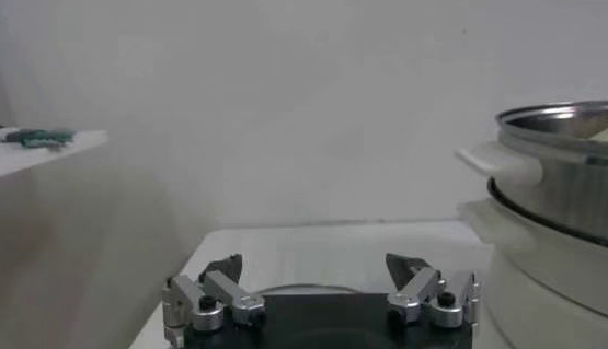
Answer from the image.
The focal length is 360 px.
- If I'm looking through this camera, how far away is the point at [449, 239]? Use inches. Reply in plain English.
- The distance between the lens and the point at [449, 239] is 23.4in.
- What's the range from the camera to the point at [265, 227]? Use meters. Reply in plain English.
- The camera sees the point at [265, 227] at a depth of 0.695m.
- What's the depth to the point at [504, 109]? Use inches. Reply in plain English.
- The distance from the camera to the point at [504, 109] is 24.2in.
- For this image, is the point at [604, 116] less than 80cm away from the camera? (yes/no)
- yes
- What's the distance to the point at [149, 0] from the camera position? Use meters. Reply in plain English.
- From where the picture was taken, the point at [149, 0] is about 0.592m away.
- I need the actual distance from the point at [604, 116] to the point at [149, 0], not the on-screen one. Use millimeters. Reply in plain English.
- Going straight from the point at [604, 116] to the point at [149, 0] covers 667mm.
